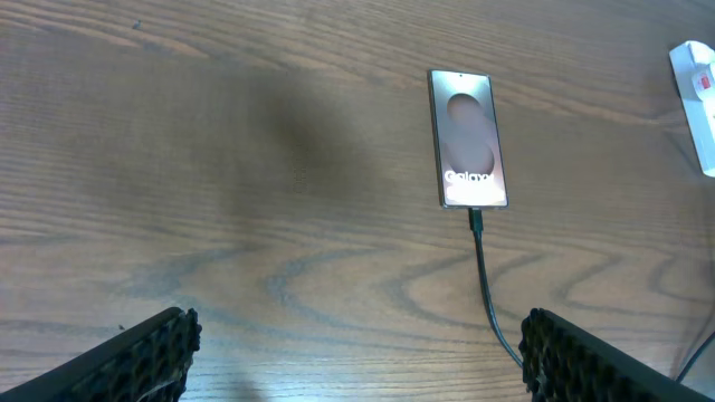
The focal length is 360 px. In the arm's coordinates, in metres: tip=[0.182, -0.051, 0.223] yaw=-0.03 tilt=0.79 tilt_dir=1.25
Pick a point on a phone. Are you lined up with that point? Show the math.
Phone: pixel (467, 149)
Going straight down, the gripper lands at: (283, 315)
Error right in the picture: about 0.190 m
Error up in the picture: about 0.178 m
Picture right, in the arm's axes = (cos(yaw), sin(yaw)) = (cos(-0.03), sin(-0.03)) = (1.000, -0.030)
Picture up, in the arm's axes = (-sin(yaw), cos(yaw)) = (0.030, 1.000)
Move = error right * picture right + error up * picture up = 0.190 * (1.000, -0.030) + 0.178 * (0.030, 1.000) = (0.195, 0.172) m
Target = tip + move = (0.182, -0.051) + (0.195, 0.172) = (0.377, 0.121) m
Distance to move = sqrt(0.195^2 + 0.172^2) = 0.260 m
Lined up (within 0.02 m)? 0.260 >= 0.02, so no
